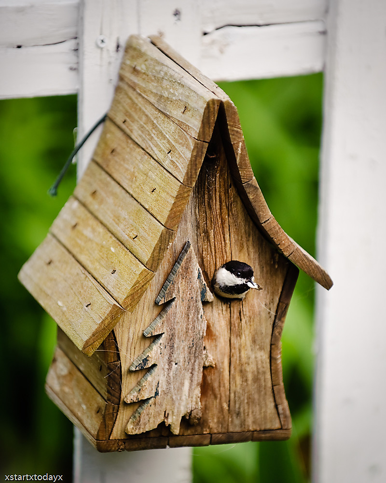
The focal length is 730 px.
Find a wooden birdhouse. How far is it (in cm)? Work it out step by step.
Position in the image: (167, 271)
Edge pixels: (158, 39), (172, 445)
Apparent size = sqrt((172 - 158)**2 + (445 - 39)**2) = 406 px
Actual size ~ 25.4 cm
Depth = focal length * actual size / apparent size = 730 * 25.4 / 406 = 45.7 cm
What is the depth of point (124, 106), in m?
0.494
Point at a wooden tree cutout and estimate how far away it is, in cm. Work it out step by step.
Position in the image: (173, 351)
Edge pixels: (153, 428), (189, 243)
Apparent size = sqrt((189 - 153)**2 + (428 - 243)**2) = 188 px
Actual size ~ 11.6 cm
Depth = focal length * actual size / apparent size = 730 * 11.6 / 188 = 45.0 cm
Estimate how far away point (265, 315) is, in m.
0.480
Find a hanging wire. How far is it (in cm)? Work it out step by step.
Position in the image: (73, 154)
Edge pixels: (48, 193), (105, 113)
Apparent size = sqrt((105 - 48)**2 + (193 - 113)**2) = 98 px
Actual size ~ 7.1 cm
Depth = focal length * actual size / apparent size = 730 * 7.1 / 98 = 52.9 cm
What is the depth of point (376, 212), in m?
0.582
